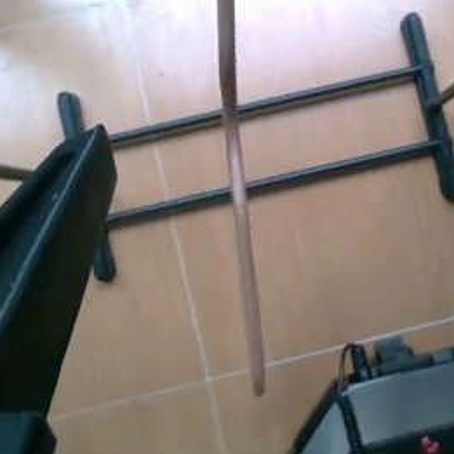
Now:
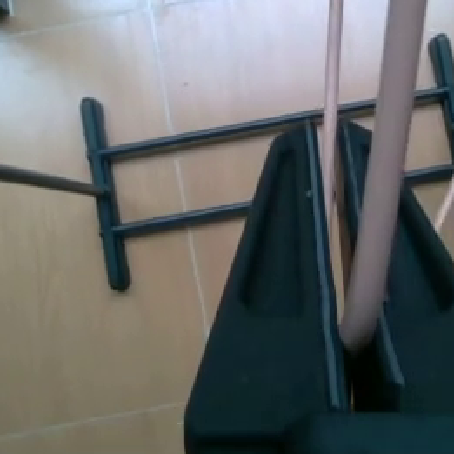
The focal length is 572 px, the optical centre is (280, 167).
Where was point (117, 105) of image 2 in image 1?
[94, 98]
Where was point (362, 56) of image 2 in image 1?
[336, 39]
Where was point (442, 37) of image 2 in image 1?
[413, 15]
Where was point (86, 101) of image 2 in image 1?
[62, 95]
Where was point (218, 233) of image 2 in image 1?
[199, 221]
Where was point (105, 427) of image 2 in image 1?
[98, 416]
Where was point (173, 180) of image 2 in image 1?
[153, 169]
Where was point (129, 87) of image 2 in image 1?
[105, 80]
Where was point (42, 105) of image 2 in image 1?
[19, 101]
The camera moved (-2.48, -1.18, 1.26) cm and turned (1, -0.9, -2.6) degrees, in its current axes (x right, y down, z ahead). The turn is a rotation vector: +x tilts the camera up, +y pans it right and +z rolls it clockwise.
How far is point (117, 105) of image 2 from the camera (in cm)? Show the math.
In image 1: (94, 98)
Lens distortion: small
Without the rotation = (94, 98) rotated by (-1, 0.9, 2.6) degrees = (107, 100)
Shift in x = 107 - 117 = -10 px
Pixels from centre = 107 - 280 = -173 px
Depth = (focal length × move right - pixels from centre × move ahead) / shift = (572 × (-2.48) - (-173) × 1.26) / (-10) = (-1418.56 - (-217.98)) / (-10) = -1200.58 / (-10) = 120.1 cm
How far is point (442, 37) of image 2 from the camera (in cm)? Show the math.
In image 1: (413, 15)
Lens distortion: small
Without the rotation = (413, 15) rotated by (-1, 0.9, 2.6) degrees = (428, 31)
Shift in x = 428 - 442 = -14 px
Pixels from centre = 428 - 280 = 148 px
Depth = (focal length × move right - pixels from centre × move ahead) / shift = (572 × (-2.48) - 148 × 1.26) / (-14) = (-1418.56 - 186.48) / (-14) = -1605.04 / (-14) = 114.6 cm
